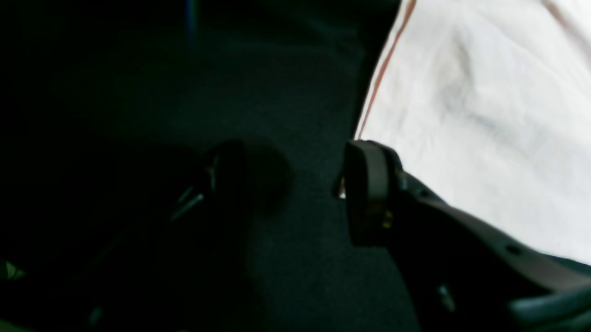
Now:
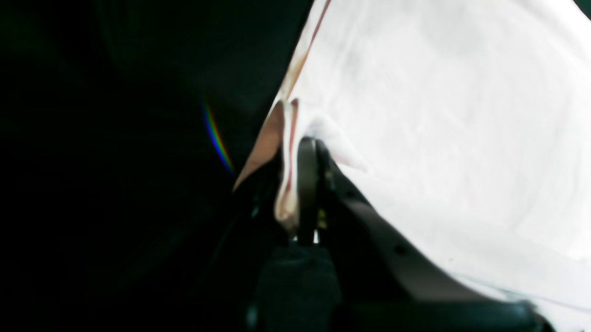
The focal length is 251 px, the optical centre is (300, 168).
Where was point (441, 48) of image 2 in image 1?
out of view
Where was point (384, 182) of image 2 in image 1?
[493, 21]
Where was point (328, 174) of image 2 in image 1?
on the gripper
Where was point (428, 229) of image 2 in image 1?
[549, 62]
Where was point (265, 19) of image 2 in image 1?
out of view
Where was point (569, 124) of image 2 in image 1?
out of view
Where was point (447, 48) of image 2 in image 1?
out of view
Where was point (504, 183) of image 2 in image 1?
out of view
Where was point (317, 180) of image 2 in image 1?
on the gripper
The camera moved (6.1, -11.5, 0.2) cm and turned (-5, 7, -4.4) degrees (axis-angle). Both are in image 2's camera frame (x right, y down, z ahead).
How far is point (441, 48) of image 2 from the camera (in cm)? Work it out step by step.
Match in image 1: out of view, so can't triangulate
Estimated depth ~ 20.0 cm
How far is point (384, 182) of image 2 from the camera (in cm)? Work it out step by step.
Match in image 1: (493, 21)
Lens distortion: small
Corrected for the turn = (493, 21) rotated by (5, -7, 4.4) degrees = (467, 18)
Parallax in y = 18 - 182 = -164 px
Pixels from centre = 18 - 168 = -150 px
Depth = (focal length * move down - pixels from centre * move ahead) / parallax = (251 * (-11.5) - (-150) * 0.2) / (-164) = (-2886.5 - (-30)) / (-164) = -2856.5 / (-164) = 17.4 cm
